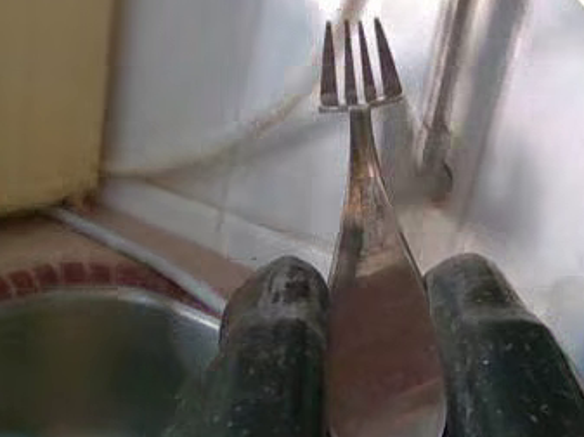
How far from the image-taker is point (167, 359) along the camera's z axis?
476 mm

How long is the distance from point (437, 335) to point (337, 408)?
0.016 metres

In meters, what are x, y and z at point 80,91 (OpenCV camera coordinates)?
(-0.159, -0.096, 0.536)

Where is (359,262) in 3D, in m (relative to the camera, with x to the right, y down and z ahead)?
(0.011, 0.007, 0.108)

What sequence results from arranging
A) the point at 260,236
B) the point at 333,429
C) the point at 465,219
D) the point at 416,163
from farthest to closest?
the point at 260,236
the point at 465,219
the point at 416,163
the point at 333,429

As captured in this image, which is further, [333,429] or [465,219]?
[465,219]

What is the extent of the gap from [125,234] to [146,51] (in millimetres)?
147

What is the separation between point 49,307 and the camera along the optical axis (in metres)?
0.457

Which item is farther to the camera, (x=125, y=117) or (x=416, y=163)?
(x=125, y=117)

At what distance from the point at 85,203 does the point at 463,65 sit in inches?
13.12

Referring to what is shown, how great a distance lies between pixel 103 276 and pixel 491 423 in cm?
44.6

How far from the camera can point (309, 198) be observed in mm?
509

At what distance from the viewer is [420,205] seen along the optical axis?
465 mm

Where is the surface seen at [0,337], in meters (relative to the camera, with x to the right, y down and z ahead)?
(-0.181, 0.074, 0.436)

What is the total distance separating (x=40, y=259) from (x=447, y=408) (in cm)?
44.1

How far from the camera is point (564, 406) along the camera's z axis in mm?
63

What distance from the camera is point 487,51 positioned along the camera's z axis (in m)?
0.431

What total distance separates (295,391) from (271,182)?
459mm

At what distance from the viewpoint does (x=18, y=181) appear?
19.80 inches

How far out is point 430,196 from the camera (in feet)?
1.427

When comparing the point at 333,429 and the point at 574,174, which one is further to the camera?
the point at 574,174

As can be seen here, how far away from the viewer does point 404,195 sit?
0.406 m

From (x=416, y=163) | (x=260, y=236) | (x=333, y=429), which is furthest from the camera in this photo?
(x=260, y=236)
